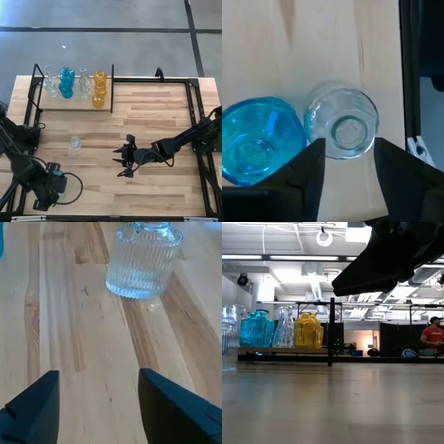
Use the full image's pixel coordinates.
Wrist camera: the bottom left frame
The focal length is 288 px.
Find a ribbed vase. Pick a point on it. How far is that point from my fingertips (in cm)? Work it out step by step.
Where the fingertips would meet: at (100, 381), depth ≈ 10.9 cm
Ribbed vase: at (143, 253), depth ≈ 27.6 cm
Forward = object depth - fingertip depth = 27.6 - 10.9 = 16.7 cm
Right of the fingertips ≈ 5.8 cm
Down from the fingertips ≈ -9.5 cm
Total distance = sqrt(forward^2 + right^2 + down^2) = sqrt(16.7^2 + 5.8^2 + (-9.5)^2) = 20.1 cm
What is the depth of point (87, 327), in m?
0.28
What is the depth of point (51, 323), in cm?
28.5
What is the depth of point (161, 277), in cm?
29.9
